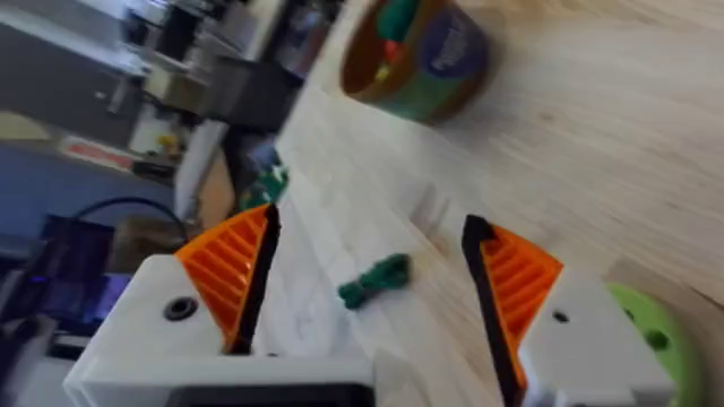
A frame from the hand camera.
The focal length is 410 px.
which one is more distant point <19, 29> or point <551, 285> -> point <19, 29>
quick q: point <80, 150> farther from cam than point <604, 331>? Return a boolean. -> true
What's the spatial distance between point <234, 72> and point <19, 29> in inches? -> 212.4 inches
Answer this for the image: point <679, 221> closer to the camera than point <386, 63>? Return a boolean. -> true
